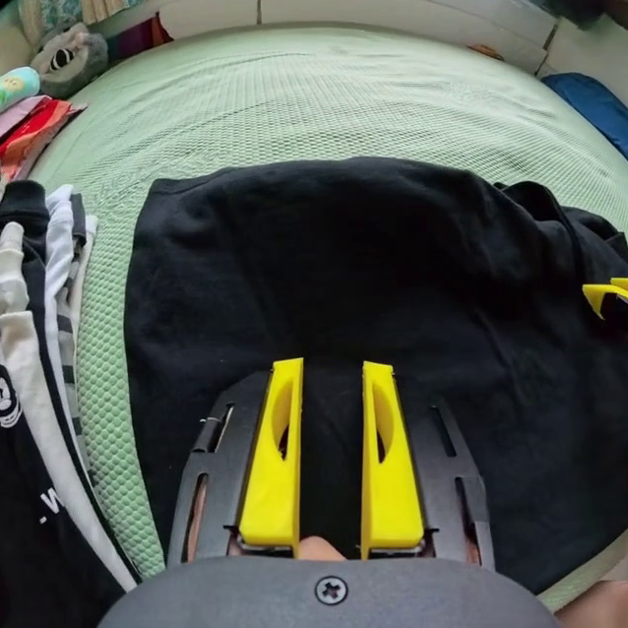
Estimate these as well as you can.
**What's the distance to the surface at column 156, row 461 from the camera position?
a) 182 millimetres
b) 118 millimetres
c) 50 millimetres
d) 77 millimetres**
a)

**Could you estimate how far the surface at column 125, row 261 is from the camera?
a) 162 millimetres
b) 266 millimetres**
b)

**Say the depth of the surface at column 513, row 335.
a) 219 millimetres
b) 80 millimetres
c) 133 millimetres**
a)

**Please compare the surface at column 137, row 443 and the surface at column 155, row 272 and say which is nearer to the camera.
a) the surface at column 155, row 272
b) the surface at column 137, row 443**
b)

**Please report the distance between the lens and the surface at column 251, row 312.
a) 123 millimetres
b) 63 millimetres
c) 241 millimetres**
c)

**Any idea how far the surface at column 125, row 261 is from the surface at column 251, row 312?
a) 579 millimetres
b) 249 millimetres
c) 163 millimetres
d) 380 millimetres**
c)

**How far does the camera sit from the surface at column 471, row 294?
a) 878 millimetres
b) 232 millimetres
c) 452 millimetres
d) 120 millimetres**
b)

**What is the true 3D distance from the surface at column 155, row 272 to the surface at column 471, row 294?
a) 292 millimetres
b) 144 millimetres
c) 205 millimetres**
a)

